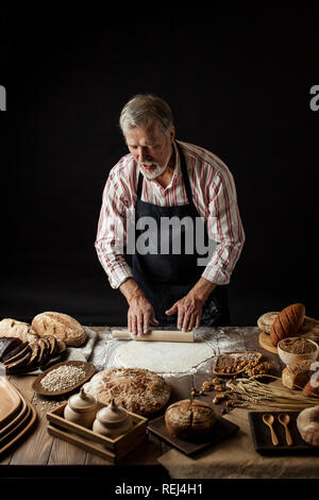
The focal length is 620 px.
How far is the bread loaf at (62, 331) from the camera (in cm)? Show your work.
Edge pixels: (33, 318), (87, 338)
True size: about 31.0 cm
Size in the image = sqrt((87 - 33)^2 + (338 - 318)^2) = 58 px
Depth = focal length * true size / size in the image = 620 * 31.0 / 58 = 331.4 cm
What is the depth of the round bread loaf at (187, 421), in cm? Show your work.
Edge pixels: (164, 419), (216, 419)
True size: about 19.9 cm
Size in the image = 216 - 164 = 52 px
Depth = focal length * true size / size in the image = 620 * 19.9 / 52 = 237.3 cm
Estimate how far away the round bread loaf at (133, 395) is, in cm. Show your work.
Edge pixels: (93, 375), (169, 400)
True size: about 34.7 cm
Size in the image = sqrt((169 - 93)^2 + (400 - 375)^2) = 80 px
Depth = focal length * true size / size in the image = 620 * 34.7 / 80 = 268.9 cm
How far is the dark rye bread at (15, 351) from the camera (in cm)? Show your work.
Edge pixels: (0, 354), (31, 354)
True size: about 15.3 cm
Size in the image = 31 - 0 = 31 px
Depth = focal length * true size / size in the image = 620 * 15.3 / 31 = 306.0 cm
